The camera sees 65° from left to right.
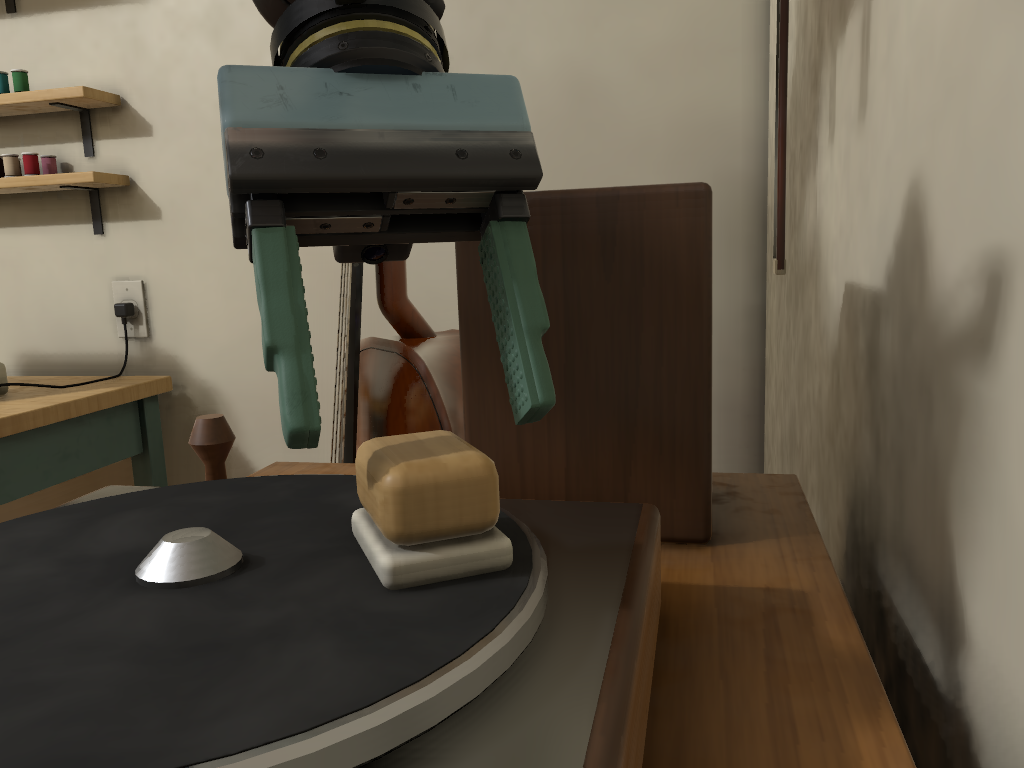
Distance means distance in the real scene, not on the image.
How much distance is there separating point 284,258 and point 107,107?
155.1cm

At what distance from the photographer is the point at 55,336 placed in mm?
1676

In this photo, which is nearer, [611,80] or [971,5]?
[971,5]

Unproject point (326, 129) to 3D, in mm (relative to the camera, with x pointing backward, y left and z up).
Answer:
(-281, 64, 88)

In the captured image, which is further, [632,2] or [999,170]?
[632,2]

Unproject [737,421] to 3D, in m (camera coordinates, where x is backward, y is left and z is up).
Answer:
(-1.389, -0.388, -0.065)

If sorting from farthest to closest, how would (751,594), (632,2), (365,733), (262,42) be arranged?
(262,42) → (632,2) → (751,594) → (365,733)

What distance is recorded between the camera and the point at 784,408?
1046 mm

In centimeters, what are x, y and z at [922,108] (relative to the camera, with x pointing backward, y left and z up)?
(-39.0, -19.9, 13.3)

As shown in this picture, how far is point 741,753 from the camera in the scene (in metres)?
0.28

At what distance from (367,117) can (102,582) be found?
184 millimetres

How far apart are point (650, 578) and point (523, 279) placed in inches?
4.91

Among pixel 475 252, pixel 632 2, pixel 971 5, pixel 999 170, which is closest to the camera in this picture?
pixel 999 170

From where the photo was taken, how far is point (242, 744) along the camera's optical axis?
0.586 ft

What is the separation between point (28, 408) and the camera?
127.5cm

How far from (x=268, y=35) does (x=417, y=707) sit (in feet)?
4.96

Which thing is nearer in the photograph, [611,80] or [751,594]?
[751,594]

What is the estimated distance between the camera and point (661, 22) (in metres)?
1.31

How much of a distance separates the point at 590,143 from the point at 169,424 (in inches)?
39.62

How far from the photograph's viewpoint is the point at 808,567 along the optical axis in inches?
17.31

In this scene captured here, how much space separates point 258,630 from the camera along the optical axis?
9.19 inches

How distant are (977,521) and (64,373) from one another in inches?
69.72

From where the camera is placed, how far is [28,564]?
0.29 m
